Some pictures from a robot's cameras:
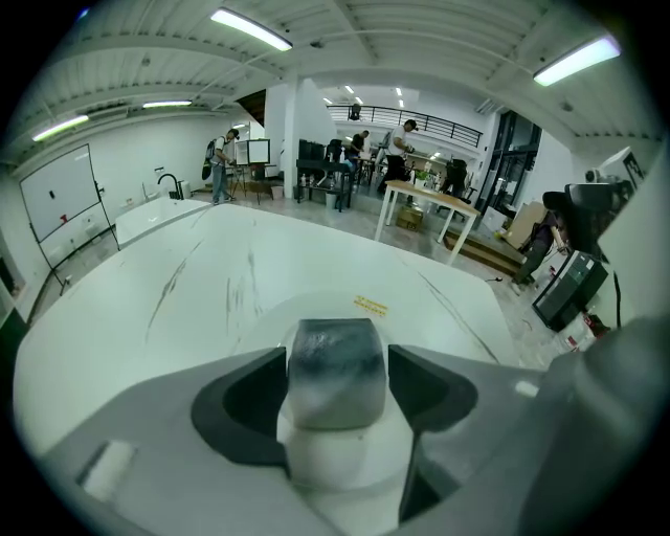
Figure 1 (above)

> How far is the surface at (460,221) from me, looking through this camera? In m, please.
Somewhere near 2.86 metres.
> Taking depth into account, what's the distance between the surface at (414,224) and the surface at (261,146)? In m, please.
About 3.13 metres apart.
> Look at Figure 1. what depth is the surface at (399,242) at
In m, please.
I'd estimate 2.17 metres.
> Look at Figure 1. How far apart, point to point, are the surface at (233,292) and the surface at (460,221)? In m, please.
Straight line: 4.02 metres.
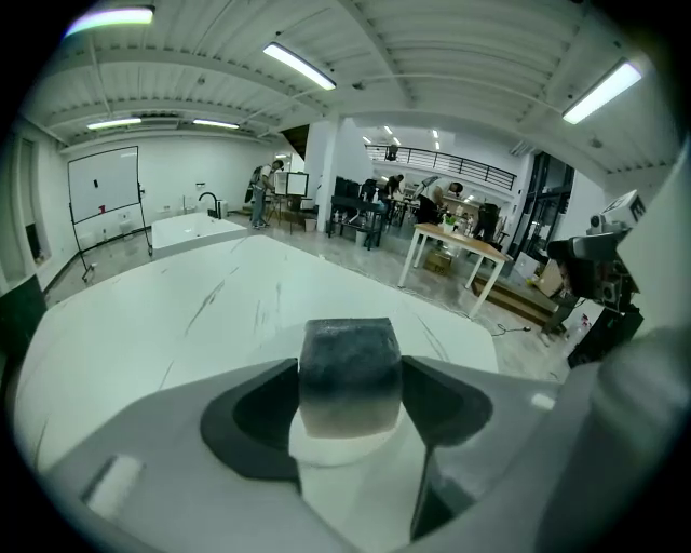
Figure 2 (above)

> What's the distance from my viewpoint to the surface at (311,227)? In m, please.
The camera is 3.74 metres from the surface at (311,227).
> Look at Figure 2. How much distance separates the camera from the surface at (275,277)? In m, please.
The surface at (275,277) sits about 0.32 metres away.
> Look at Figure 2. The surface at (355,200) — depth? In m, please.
The camera is 2.92 metres from the surface at (355,200).
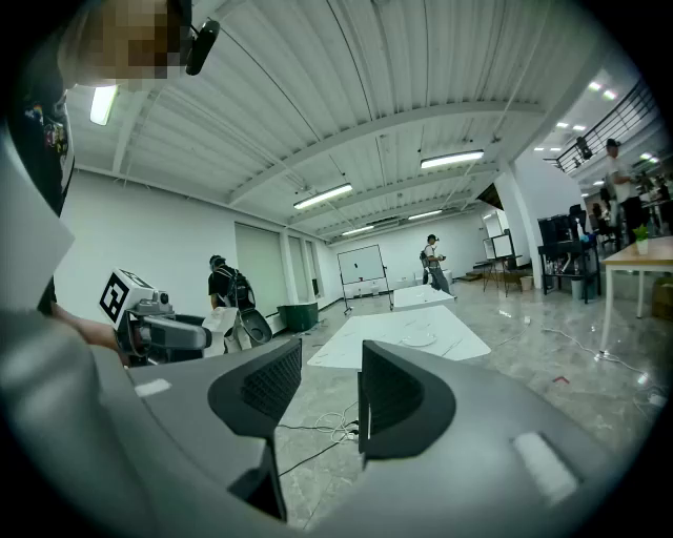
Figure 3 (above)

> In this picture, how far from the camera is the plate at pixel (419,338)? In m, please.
Roughly 0.65 metres.
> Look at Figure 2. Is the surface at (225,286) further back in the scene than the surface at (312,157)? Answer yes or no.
no
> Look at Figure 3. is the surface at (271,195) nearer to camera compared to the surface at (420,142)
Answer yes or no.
no
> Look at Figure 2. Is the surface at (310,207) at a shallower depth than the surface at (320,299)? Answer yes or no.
no
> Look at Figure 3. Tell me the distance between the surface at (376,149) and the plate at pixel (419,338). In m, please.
That's roughly 2.75 metres.
